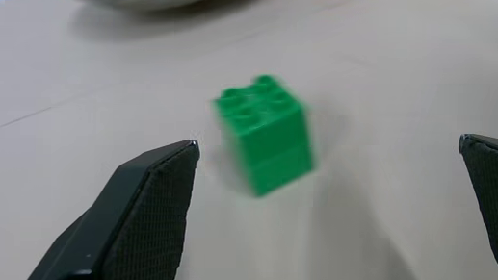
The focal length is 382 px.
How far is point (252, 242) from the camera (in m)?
0.153
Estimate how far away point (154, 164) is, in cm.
7.8
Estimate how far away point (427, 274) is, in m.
0.130
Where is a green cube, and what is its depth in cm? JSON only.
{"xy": [263, 132], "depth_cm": 15.5}
